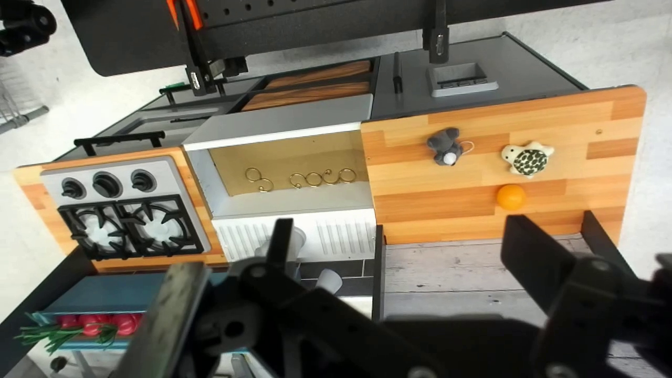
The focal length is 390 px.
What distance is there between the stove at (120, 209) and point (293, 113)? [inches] 15.5 inches
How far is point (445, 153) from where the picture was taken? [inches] 22.5 inches
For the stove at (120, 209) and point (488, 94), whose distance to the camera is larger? the stove at (120, 209)
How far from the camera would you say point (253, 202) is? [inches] 31.5 inches
